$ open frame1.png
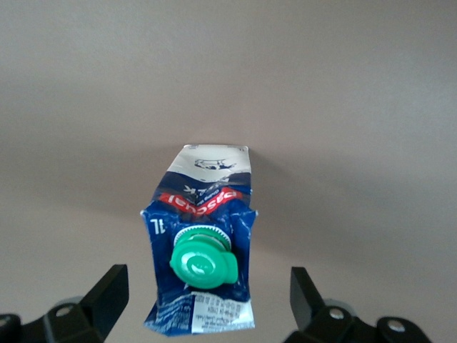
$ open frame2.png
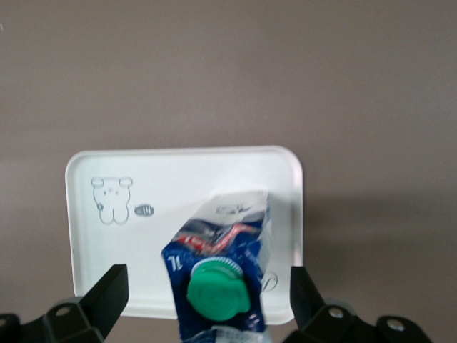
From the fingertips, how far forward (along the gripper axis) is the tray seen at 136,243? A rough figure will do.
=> 20 centimeters
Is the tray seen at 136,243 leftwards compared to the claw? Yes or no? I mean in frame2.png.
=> Yes
